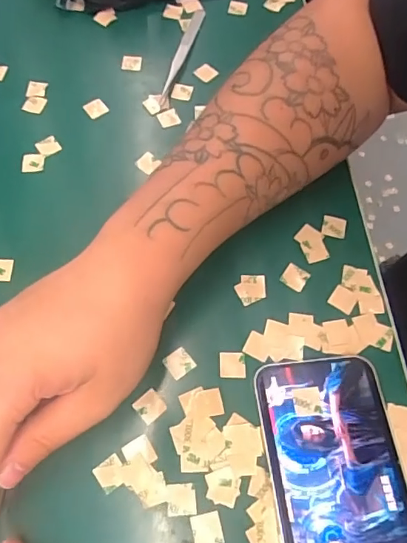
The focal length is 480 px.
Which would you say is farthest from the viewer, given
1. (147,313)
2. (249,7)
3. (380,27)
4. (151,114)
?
(249,7)

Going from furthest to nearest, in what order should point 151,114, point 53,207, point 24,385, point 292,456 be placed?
point 151,114, point 53,207, point 292,456, point 24,385

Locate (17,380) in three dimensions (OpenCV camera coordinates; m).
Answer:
(-0.079, 0.046, 0.200)

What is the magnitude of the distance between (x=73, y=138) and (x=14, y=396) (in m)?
0.22

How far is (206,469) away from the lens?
10.51 inches

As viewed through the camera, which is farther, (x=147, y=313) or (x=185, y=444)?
(x=185, y=444)

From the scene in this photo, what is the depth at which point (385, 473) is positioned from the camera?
26.5cm

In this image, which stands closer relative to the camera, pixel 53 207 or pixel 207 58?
pixel 53 207

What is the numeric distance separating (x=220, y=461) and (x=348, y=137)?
209 mm

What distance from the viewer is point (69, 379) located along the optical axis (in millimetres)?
211

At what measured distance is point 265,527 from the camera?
259mm

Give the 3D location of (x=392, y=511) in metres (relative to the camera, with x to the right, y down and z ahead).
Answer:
(0.096, 0.123, 0.258)

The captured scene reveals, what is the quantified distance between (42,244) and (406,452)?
0.25 m

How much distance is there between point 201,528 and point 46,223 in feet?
0.69

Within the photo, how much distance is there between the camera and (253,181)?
0.900 feet

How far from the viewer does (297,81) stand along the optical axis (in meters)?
0.28

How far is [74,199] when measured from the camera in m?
0.33

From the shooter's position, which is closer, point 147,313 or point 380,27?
point 147,313

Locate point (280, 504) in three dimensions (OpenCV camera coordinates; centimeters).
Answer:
(3.9, 12.0, 25.6)

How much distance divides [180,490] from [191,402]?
0.151ft

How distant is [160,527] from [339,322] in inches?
6.13

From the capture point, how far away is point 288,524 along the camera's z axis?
25.2 centimetres

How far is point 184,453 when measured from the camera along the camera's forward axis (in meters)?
0.27
